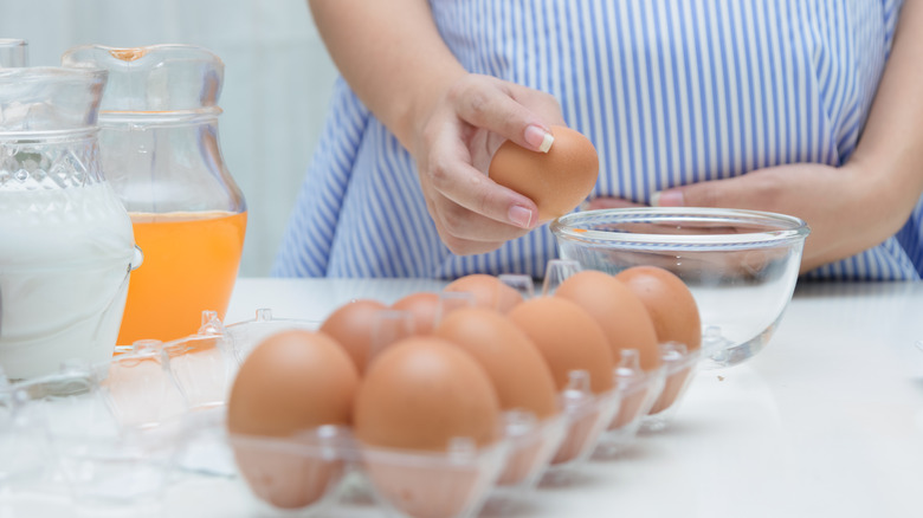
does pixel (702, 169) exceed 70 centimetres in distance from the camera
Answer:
Yes
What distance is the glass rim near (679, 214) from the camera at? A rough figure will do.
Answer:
77 centimetres
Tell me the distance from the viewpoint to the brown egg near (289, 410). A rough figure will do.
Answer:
49 centimetres
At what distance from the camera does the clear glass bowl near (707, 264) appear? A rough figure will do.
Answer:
68 centimetres
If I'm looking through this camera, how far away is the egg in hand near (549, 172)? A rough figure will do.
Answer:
71 centimetres
